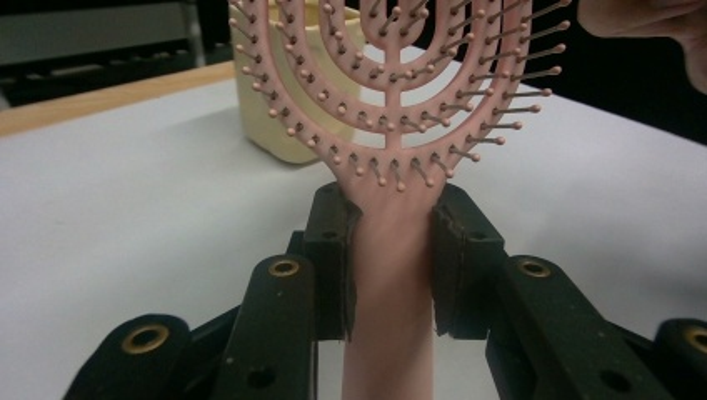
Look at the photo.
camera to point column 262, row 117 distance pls 28.2 centimetres
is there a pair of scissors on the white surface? No, there are no scissors visible on it.
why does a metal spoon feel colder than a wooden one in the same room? Metal conducts heat away from your hand faster than wood does.
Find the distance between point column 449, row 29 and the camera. 8.2 centimetres
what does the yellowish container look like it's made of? Probably plastic
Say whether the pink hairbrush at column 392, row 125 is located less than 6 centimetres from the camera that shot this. No
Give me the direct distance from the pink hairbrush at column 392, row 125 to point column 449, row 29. 2.5 centimetres
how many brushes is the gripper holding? The gripper is holding one brush.
